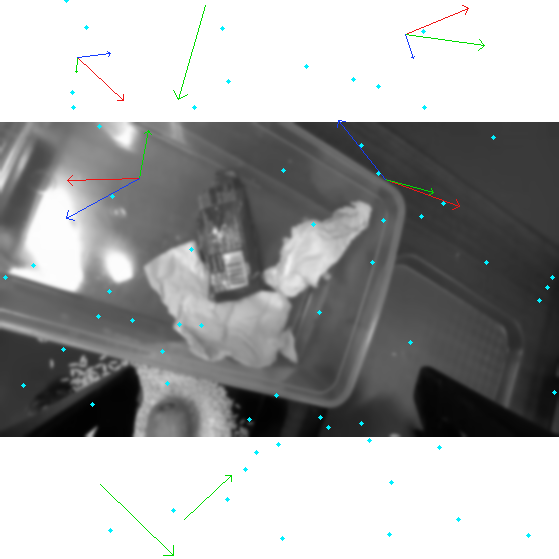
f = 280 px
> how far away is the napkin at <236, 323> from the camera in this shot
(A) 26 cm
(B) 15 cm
(A)
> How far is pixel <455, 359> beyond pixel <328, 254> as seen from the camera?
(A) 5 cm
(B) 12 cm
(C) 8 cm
(B)
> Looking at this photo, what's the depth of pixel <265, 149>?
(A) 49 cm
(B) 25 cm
(B)
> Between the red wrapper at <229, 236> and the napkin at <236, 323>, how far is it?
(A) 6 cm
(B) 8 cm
(B)
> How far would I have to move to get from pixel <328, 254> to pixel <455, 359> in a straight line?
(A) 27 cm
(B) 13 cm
(A)
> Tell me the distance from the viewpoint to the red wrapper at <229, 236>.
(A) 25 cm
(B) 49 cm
(A)
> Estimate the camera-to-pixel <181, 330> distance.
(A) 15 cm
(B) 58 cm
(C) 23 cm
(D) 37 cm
(C)
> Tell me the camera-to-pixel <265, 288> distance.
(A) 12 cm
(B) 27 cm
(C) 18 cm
(B)
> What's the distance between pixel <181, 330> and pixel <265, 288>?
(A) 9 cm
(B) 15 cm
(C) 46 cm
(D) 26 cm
(A)
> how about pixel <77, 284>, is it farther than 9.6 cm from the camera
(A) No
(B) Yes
(B)
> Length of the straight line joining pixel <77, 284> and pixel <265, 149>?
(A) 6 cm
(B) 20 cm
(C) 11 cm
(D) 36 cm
(B)
